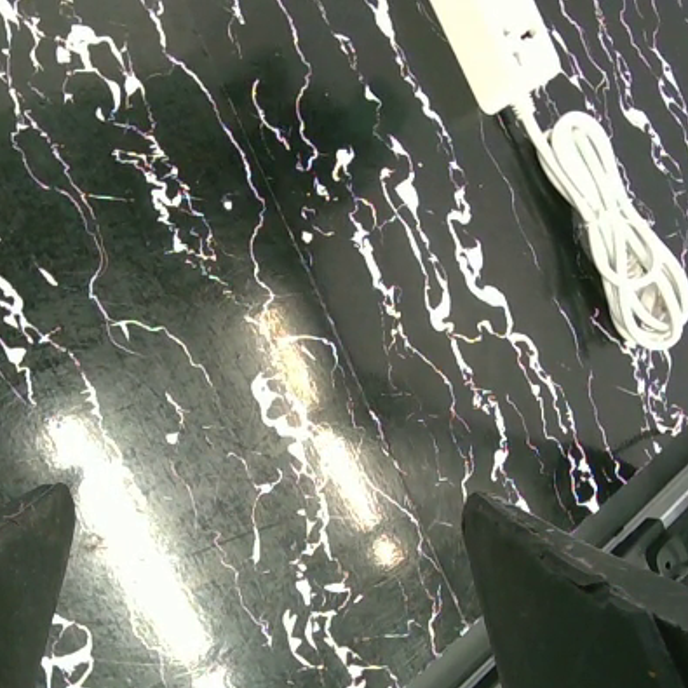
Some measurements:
> Looking down the gripper's axis, how far ahead of the tips is the white power strip seen at (497, 35)? A rough figure will do.
37 centimetres.
> how much left or right till im lined up with the white power strip seen at (497, 35)
A rough figure will do.
13 centimetres right.
